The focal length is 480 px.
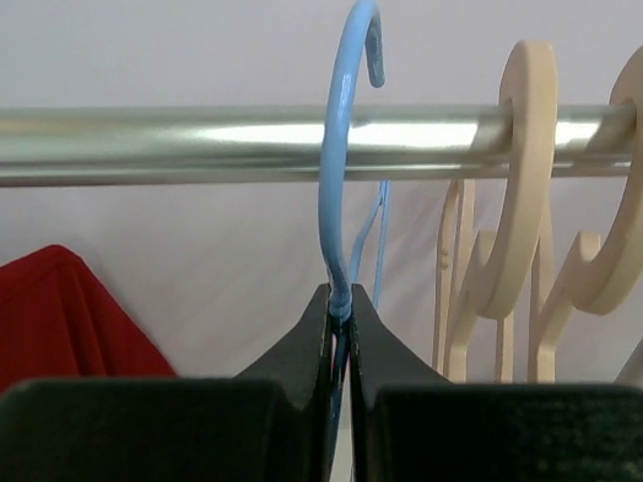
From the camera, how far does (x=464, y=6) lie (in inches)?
12.41

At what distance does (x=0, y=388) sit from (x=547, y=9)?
1.426ft

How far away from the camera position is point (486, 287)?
0.432 feet

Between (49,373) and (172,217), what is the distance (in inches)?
5.66

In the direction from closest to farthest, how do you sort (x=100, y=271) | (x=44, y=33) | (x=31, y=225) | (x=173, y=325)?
(x=44, y=33) → (x=31, y=225) → (x=100, y=271) → (x=173, y=325)

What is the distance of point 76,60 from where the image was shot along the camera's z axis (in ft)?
1.038

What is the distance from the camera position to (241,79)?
1.093 ft

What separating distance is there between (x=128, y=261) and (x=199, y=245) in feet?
0.212

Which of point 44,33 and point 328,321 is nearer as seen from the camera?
point 328,321

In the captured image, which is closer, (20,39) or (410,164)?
(410,164)

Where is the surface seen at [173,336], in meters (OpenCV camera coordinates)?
(-0.151, 0.098, 0.499)

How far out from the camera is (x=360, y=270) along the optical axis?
461 mm

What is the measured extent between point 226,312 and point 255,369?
408 millimetres

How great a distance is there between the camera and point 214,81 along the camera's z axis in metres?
0.333

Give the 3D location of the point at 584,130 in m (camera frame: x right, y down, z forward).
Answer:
(0.069, -0.029, 0.121)

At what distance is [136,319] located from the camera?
476mm

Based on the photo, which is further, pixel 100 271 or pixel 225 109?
pixel 100 271

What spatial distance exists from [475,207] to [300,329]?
35.7cm

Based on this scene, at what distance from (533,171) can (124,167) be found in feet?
0.320

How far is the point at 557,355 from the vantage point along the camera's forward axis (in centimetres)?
59.7

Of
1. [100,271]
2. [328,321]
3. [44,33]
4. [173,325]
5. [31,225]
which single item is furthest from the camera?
[173,325]

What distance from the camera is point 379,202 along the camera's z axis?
0.399 meters

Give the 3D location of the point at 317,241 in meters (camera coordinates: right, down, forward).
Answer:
(-0.003, 0.000, 0.435)
